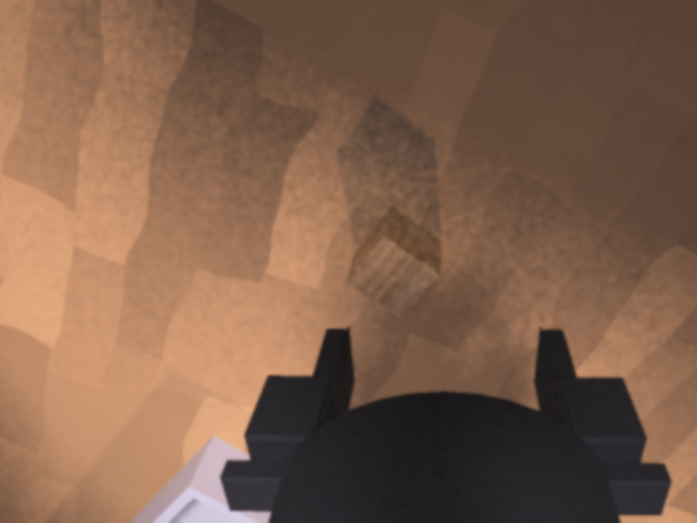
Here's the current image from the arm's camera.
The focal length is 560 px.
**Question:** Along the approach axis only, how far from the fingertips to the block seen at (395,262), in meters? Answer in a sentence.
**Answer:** Looking down the gripper's axis, the fingertips are behind the block seen at (395,262) by 0.073 meters.

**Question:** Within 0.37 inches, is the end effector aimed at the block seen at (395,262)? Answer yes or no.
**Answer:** No

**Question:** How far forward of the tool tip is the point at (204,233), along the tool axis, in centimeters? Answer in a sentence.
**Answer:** Measured along the approach axis, the fingertips are short of the point at (204,233) by 10.5 centimeters.

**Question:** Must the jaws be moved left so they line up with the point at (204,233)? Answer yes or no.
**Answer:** Yes

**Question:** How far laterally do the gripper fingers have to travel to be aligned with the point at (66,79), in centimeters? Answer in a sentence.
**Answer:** The lateral offset of the point at (66,79) from the gripper fingertips is 16.2 centimeters left.

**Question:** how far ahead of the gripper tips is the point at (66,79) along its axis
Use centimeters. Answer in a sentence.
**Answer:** Depth-wise, along the approach, the point at (66,79) lies in front of the fingers by 10.5 centimeters.

